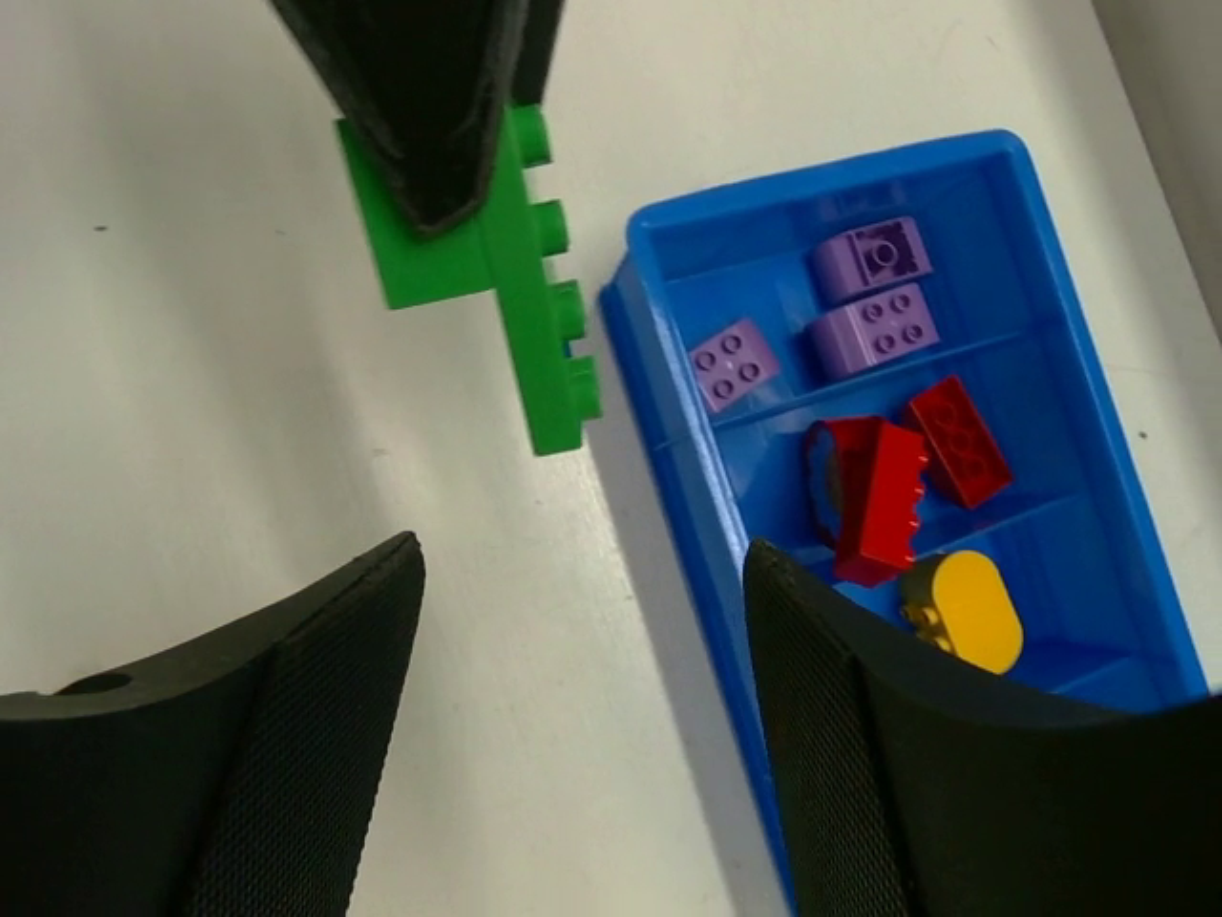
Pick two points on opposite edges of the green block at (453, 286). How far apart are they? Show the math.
Physical size ≈ 2.8 cm
Edges: (387, 301), (544, 268)
Size in the image = √((544 − 387)² + (301 − 268)²) = 160 px
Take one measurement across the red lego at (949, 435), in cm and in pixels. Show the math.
Physical size ≈ 6.4 cm
Edges: (925, 392), (985, 500)
Size in the image = √((985 − 925)² + (500 − 392)²) = 124 px
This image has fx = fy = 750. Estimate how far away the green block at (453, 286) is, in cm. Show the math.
Depth = focal length × physical size ÷ size in the image = 750 × 2.8 ÷ 160 = 13.1 cm
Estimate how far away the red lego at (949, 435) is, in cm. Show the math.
Depth = focal length × physical size ÷ size in the image = 750 × 6.4 ÷ 124 = 38.7 cm
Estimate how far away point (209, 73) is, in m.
0.350
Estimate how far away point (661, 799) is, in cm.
36.2
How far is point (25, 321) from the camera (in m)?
0.324
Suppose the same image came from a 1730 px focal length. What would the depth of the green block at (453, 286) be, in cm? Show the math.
Depth = focal length × physical size ÷ size in the image = 1730 × 2.8 ÷ 160 = 30.3 cm
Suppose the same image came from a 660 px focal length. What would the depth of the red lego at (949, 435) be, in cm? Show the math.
Depth = focal length × physical size ÷ size in the image = 660 × 6.4 ÷ 124 = 34.1 cm
